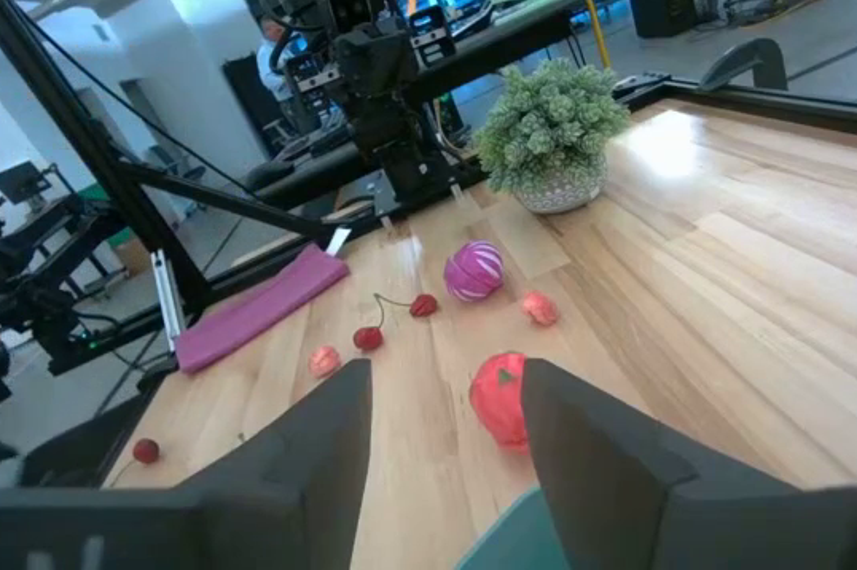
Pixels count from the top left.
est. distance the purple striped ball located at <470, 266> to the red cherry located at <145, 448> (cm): 33.1
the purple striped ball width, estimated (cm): 5.5
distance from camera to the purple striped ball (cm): 44.5
